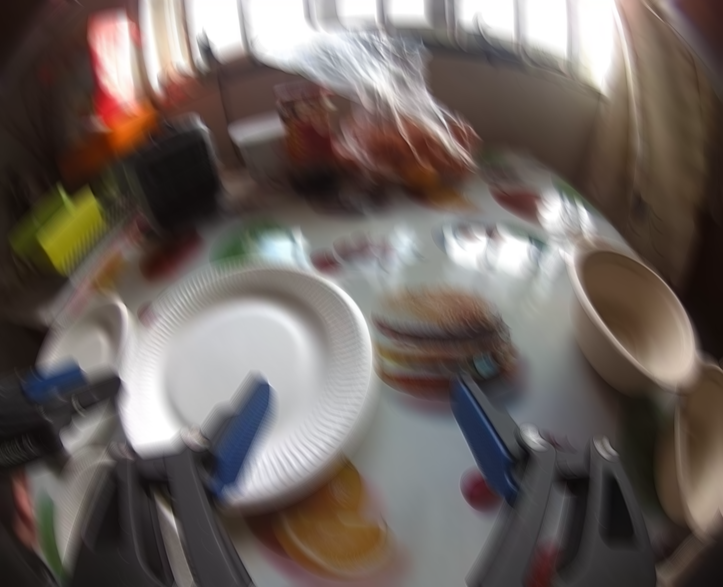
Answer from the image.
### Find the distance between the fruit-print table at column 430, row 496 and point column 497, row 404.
63 mm

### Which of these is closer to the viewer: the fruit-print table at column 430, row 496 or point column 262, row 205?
the fruit-print table at column 430, row 496

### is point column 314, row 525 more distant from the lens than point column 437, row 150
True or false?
false

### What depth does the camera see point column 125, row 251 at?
293 mm

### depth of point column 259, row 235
267 mm

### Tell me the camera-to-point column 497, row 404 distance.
137 mm

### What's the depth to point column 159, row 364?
155 mm

